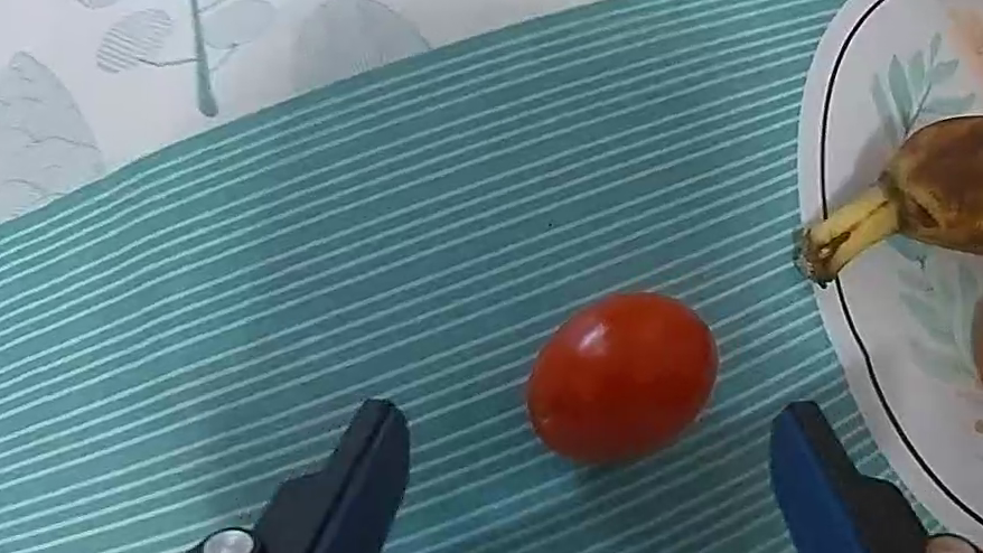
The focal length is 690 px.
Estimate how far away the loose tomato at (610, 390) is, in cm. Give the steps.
Physical size ≈ 3.6 cm
Edges: (551, 450), (691, 310)
Size in pixels = √((691 - 551)² + (450 - 310)²) = 198 px
Distance from the camera = focal length · physical size / size in pixels = 690 · 3.6 / 198 = 12.5 cm
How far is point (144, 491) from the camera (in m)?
0.123
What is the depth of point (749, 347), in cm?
15.1
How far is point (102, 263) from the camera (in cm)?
13.7
